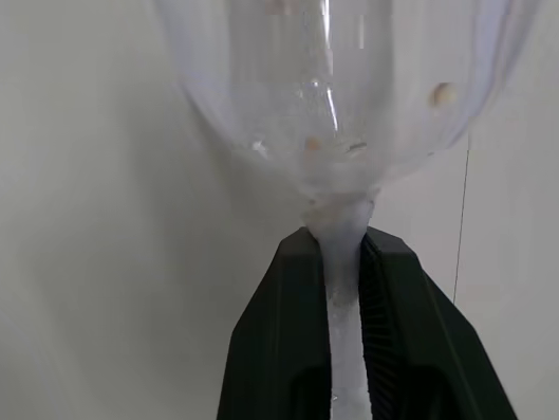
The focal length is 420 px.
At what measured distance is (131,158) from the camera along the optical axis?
0.394ft

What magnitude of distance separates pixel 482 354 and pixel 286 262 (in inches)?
1.33

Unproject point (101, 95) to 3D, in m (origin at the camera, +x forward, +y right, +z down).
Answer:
(0.110, -0.046, -0.030)

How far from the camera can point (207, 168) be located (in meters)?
0.13

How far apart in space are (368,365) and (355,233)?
0.03m

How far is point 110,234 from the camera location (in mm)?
127

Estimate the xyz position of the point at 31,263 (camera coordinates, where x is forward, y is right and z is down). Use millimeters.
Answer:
(122, -71, 16)

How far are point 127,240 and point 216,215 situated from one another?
0.03m

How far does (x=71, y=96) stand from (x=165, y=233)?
4.7cm

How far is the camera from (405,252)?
3.00 inches

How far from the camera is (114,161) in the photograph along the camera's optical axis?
11.9cm

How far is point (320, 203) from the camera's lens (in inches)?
4.62

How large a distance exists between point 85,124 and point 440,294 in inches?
3.81

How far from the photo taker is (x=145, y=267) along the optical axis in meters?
0.13

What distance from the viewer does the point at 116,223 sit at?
12.6 centimetres

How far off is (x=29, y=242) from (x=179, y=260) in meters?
0.04

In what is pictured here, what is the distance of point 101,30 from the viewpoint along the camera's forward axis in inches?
4.08

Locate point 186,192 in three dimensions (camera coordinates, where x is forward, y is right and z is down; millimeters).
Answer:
(130, -28, -6)
